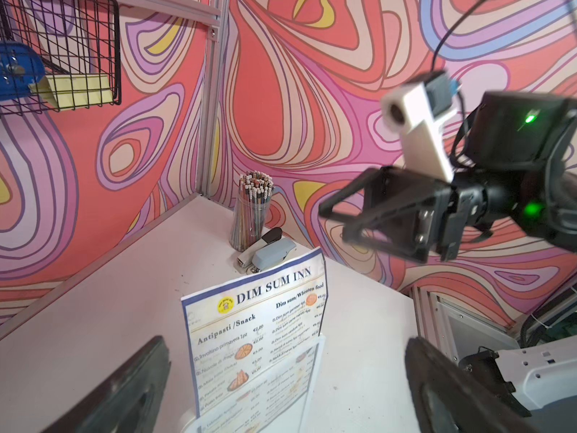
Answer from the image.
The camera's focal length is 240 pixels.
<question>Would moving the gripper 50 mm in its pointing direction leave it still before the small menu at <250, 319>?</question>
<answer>yes</answer>
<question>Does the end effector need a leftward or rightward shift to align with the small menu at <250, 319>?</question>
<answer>left</answer>
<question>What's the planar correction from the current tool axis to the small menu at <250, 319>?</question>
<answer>left by 30 mm / down by 86 mm</answer>
